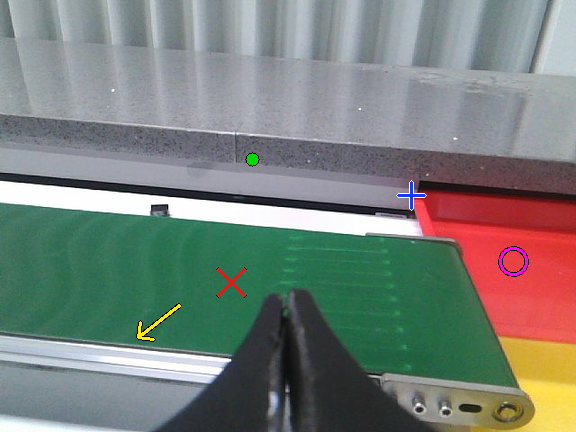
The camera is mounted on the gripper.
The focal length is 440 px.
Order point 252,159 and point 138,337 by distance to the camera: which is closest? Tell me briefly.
Going with point 138,337.
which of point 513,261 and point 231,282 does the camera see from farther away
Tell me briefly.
Point 513,261.
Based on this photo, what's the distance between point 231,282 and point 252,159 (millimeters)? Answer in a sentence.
It's about 248 millimetres.
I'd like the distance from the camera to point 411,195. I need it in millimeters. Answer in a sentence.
It's about 539 millimetres away.
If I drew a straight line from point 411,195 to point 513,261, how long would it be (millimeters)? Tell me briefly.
131 millimetres
